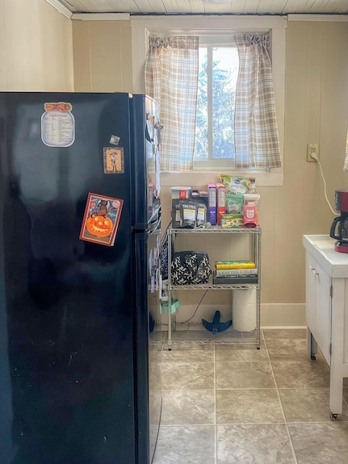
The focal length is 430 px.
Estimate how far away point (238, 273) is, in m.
2.973
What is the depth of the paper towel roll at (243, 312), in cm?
308.0
